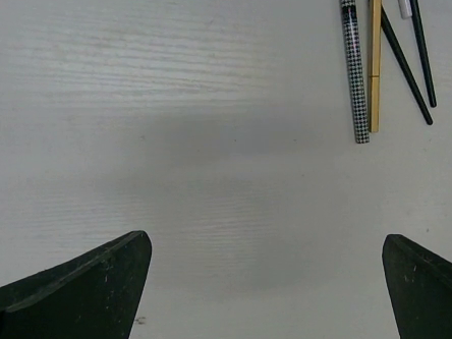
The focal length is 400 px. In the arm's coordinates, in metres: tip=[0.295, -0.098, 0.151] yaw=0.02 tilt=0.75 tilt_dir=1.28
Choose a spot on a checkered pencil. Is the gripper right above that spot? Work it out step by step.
Checkered pencil: pixel (352, 46)
Going straight down, the gripper lands at: (221, 187)
Gap right in the picture ≈ 0.090 m
Gap up in the picture ≈ 0.096 m
Picture right, in the arm's axes = (cos(yaw), sin(yaw)) = (cos(0.02), sin(0.02)) = (1.000, 0.020)
Picture up, in the arm's axes = (-sin(yaw), cos(yaw)) = (-0.020, 1.000)
Move = gap right × picture right + gap up × picture up = 0.090 × (1.000, 0.020) + 0.096 × (-0.020, 1.000) = (0.088, 0.098) m
New position = tip + move = (0.295, -0.098) + (0.088, 0.098) = (0.383, 0.000) m
Length of the move = √(0.088² + 0.098²) = 0.132 m
Lined up (within 0.02 m)? 0.132 ≥ 0.02, so no
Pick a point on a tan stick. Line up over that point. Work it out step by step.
Tan stick: pixel (376, 36)
Going straight down, the gripper lands at: (221, 187)
Gap right in the picture ≈ 0.106 m
Gap up in the picture ≈ 0.104 m
Picture right, in the arm's axes = (cos(yaw), sin(yaw)) = (cos(0.02), sin(0.02)) = (1.000, 0.020)
Picture up, in the arm's axes = (-sin(yaw), cos(yaw)) = (-0.020, 1.000)
Move = gap right × picture right + gap up × picture up = 0.106 × (1.000, 0.020) + 0.104 × (-0.020, 1.000) = (0.104, 0.106) m
New position = tip + move = (0.295, -0.098) + (0.104, 0.106) = (0.399, 0.008) m
Length of the move = √(0.104² + 0.106²) = 0.148 m
Lined up to begin with (within 0.02 m)? 0.148 ≥ 0.02, so no
